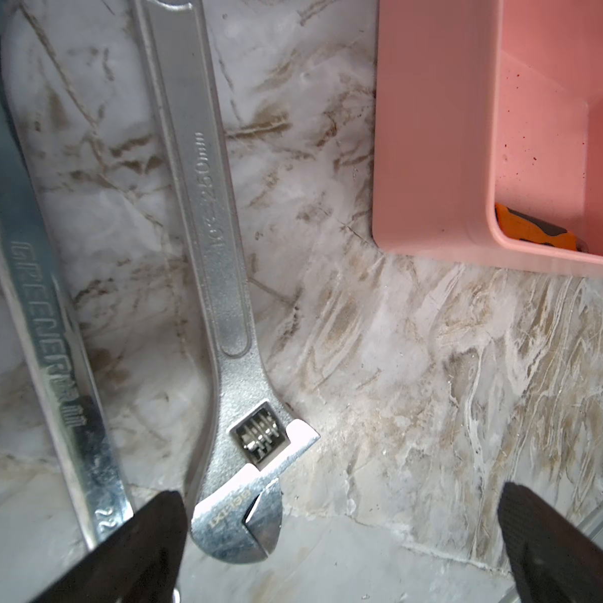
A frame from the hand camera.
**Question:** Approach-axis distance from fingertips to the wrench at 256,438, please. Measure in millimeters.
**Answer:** 48 millimeters.

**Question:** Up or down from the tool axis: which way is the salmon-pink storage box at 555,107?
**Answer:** Up.

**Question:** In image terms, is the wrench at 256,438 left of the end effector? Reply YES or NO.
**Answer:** YES.

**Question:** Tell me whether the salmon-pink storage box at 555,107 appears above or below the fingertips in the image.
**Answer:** Above.

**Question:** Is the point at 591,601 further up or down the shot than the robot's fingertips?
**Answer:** Down.

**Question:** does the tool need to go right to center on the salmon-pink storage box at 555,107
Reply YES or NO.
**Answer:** YES.

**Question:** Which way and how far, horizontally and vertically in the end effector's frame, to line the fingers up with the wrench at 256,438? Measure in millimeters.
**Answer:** 39 millimeters left, then 27 millimeters down.

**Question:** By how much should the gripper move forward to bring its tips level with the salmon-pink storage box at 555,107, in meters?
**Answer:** 0.234 meters.

